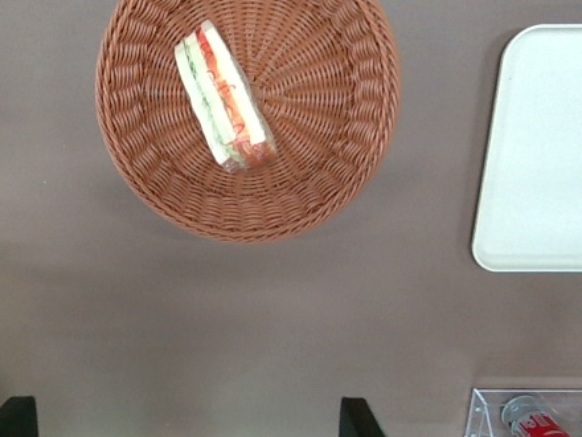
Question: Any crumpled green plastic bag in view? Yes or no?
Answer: No

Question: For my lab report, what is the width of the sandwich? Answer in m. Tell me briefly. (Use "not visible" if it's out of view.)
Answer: The sandwich measures 0.053 m across.

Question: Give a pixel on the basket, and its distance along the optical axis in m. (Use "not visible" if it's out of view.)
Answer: (320, 156), 0.551 m

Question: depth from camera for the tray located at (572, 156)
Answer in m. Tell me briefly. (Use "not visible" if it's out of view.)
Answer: The z-distance from the camera to the tray located at (572, 156) is 0.555 m.

